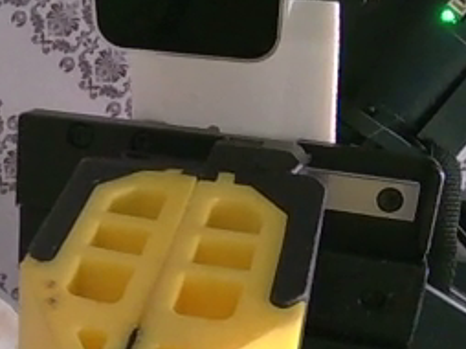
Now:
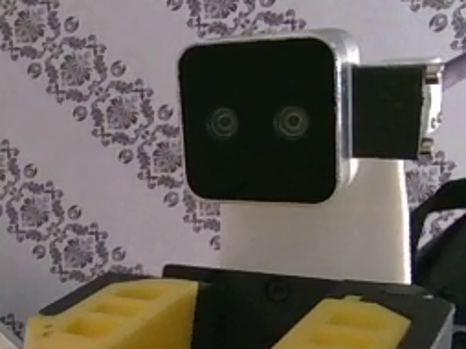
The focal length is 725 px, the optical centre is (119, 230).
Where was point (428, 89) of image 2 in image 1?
moved
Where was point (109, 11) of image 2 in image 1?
out of view
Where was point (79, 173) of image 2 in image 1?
[19, 82]
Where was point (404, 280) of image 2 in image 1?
moved
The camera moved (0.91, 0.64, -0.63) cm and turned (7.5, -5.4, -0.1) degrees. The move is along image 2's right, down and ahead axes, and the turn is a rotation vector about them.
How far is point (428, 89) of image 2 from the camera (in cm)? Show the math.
Same point in image 1: it moved, so can't triangulate
Depth by eye: about 16.9 cm
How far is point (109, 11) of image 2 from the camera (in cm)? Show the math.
Same point in image 1: out of view, so can't triangulate
Depth by eye: about 65.8 cm
